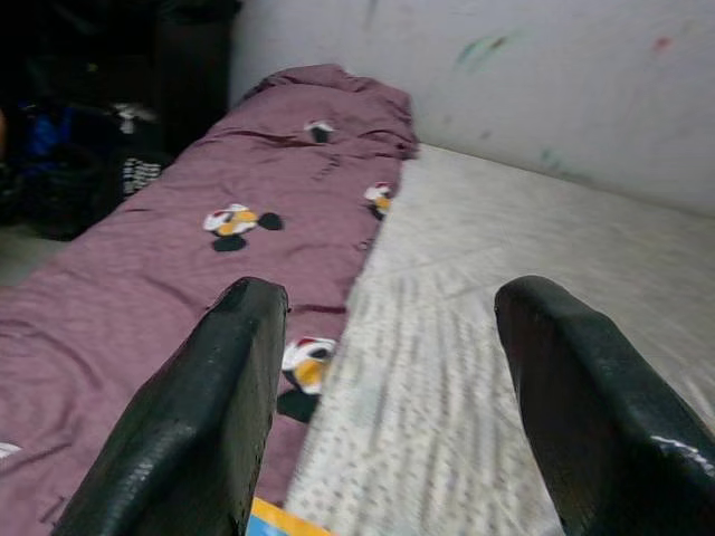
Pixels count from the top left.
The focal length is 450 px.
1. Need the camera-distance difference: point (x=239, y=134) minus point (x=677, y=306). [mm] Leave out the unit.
163
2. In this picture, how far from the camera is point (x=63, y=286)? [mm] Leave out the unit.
605
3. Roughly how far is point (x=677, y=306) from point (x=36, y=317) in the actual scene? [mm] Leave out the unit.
1043
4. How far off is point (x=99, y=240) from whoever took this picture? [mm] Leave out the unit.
702
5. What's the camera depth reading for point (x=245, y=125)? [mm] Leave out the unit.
1052
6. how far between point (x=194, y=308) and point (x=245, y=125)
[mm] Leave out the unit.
584
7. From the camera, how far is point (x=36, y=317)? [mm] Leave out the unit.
550
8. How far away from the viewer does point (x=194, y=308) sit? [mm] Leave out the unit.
609
